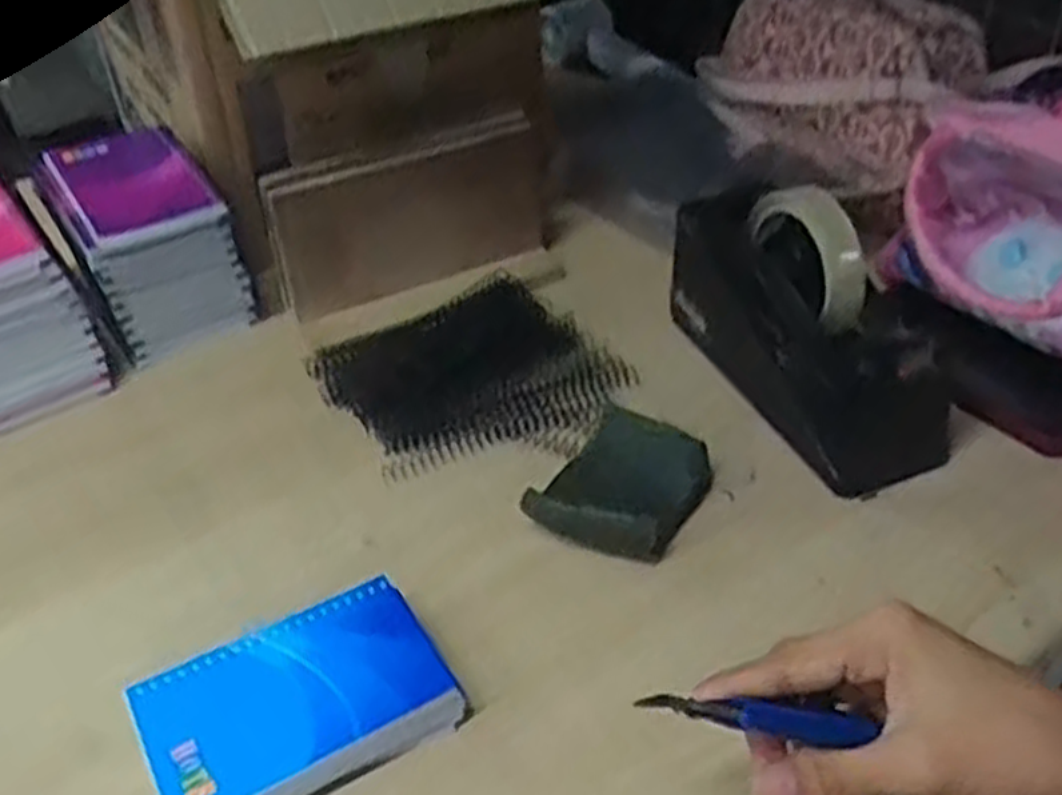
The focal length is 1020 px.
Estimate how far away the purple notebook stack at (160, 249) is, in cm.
68.9
